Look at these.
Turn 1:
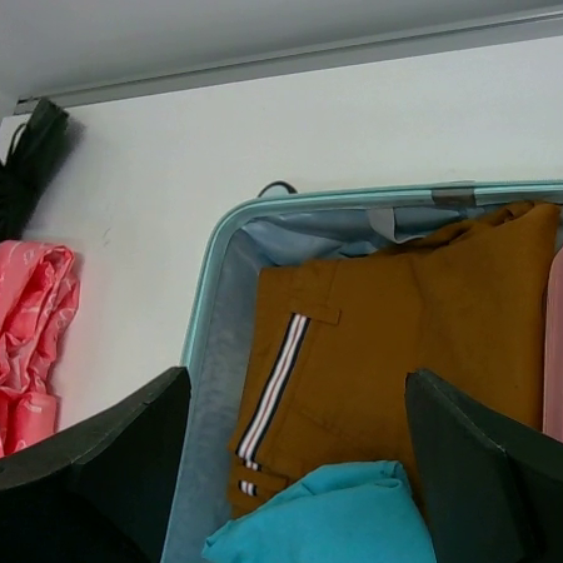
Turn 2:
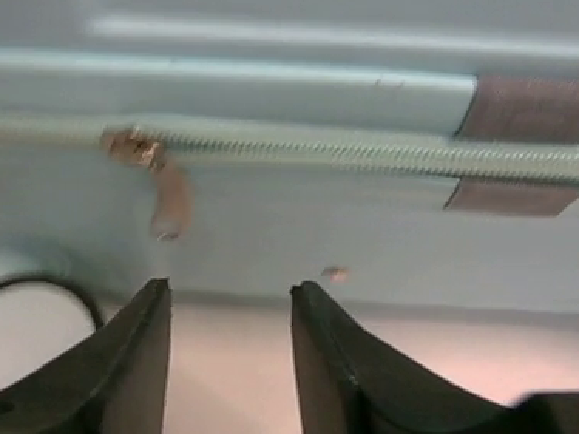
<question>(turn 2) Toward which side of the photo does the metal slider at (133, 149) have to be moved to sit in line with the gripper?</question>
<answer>right</answer>
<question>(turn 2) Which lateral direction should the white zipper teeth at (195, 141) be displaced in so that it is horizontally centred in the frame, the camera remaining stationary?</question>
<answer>right</answer>
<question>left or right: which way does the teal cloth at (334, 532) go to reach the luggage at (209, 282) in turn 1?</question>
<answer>left</answer>
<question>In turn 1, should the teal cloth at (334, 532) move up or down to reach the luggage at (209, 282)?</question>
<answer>up</answer>
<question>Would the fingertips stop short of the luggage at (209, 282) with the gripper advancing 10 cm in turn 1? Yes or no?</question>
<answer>Yes.</answer>
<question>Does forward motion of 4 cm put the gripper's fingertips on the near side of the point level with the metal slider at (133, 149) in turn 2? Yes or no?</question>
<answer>No.</answer>
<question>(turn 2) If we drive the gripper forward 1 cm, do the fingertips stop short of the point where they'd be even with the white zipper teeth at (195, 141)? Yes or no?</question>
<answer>Yes.</answer>
